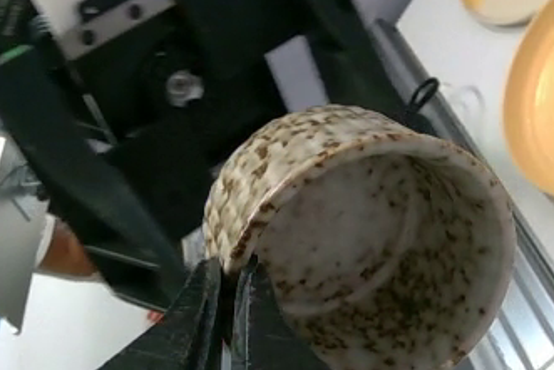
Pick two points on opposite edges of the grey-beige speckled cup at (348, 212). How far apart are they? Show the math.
True size: about 7.7 cm
Opposite edges: (259, 130), (481, 334)
Size in pixels = sqrt((481 - 259)^2 + (334 - 130)^2) = 301 px
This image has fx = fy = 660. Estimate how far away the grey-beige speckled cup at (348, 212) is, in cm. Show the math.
Distance = focal length * true size / size in pixels = 660 * 7.7 / 301 = 16.9 cm
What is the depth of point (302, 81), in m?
0.858
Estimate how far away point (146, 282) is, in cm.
23.6
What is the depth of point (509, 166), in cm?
56.1
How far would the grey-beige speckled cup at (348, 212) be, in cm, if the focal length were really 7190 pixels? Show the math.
Distance = focal length * true size / size in pixels = 7190 * 7.7 / 301 = 183.9 cm
